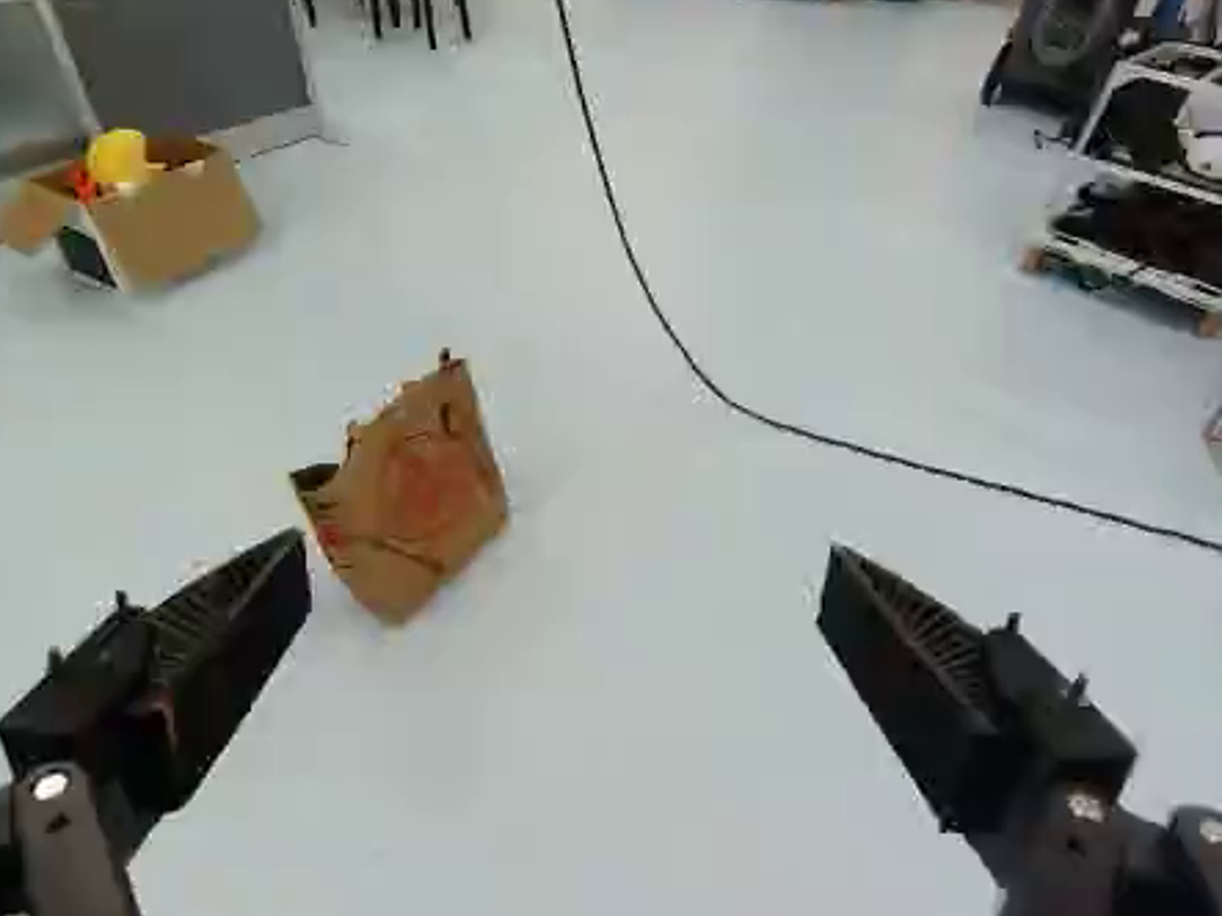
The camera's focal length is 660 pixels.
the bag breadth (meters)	0.35
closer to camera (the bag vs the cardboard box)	bag
